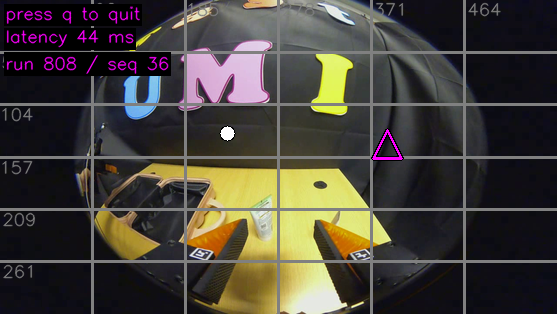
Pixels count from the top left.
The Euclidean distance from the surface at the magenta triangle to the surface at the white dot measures 0.774 m.
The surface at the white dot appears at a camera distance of 0.521 m.
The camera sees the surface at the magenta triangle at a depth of 0.566 m.
